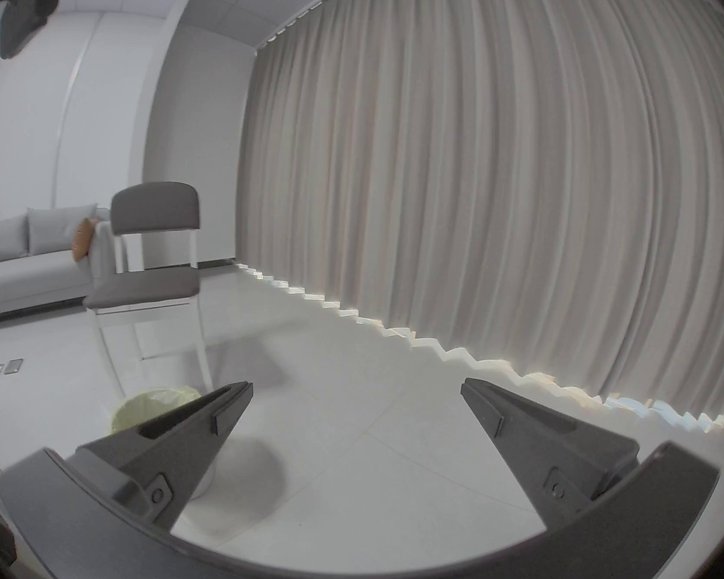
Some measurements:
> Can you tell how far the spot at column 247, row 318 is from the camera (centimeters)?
It's roughly 137.7cm from the lens.
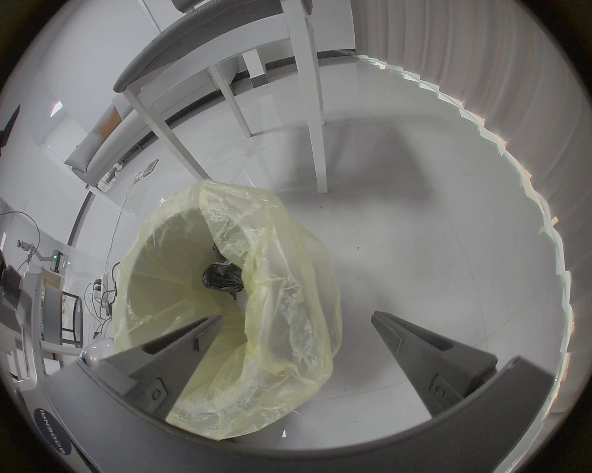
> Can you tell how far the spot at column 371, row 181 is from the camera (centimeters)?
It's roughly 41.4cm from the lens.
